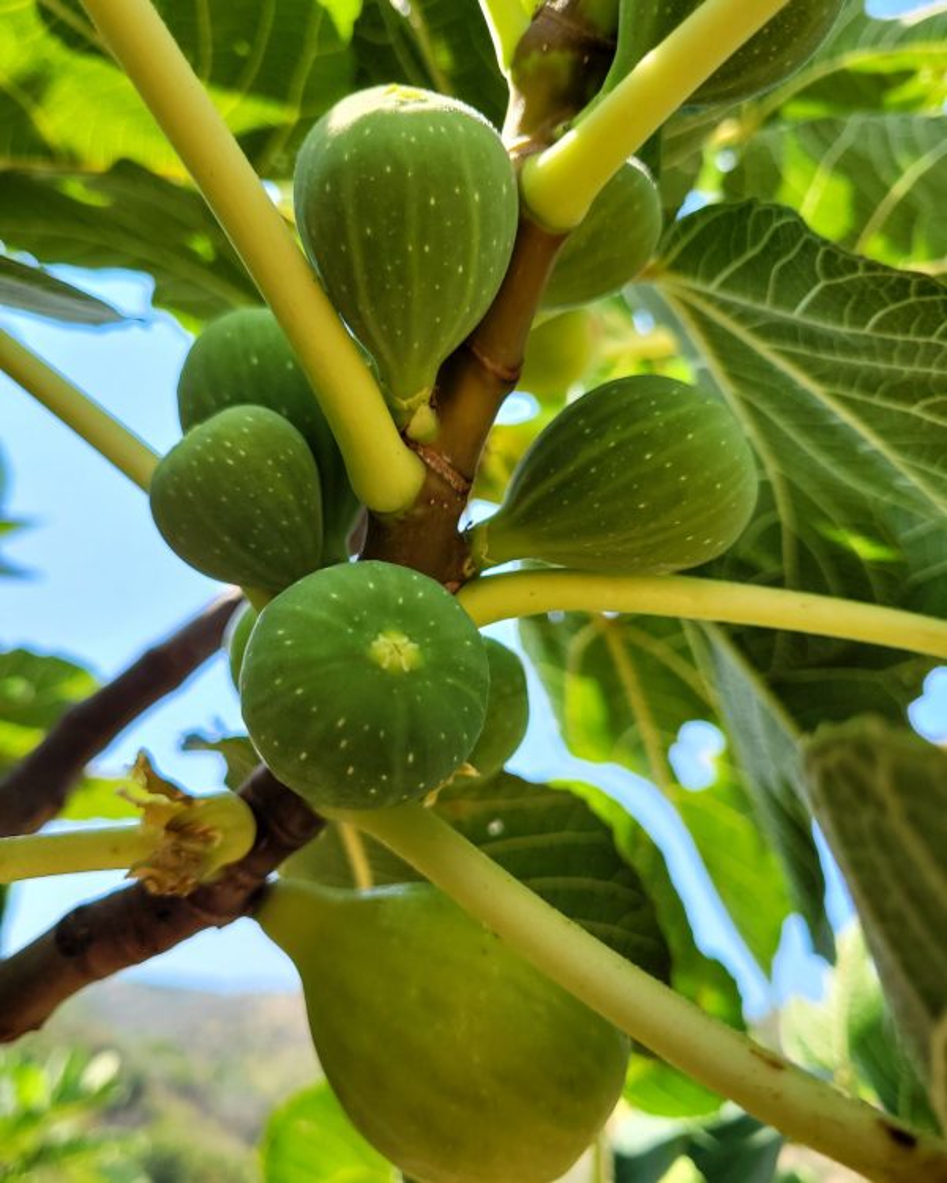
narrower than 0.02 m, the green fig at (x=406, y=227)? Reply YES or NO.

NO

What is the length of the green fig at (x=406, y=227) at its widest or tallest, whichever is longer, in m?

0.048 m

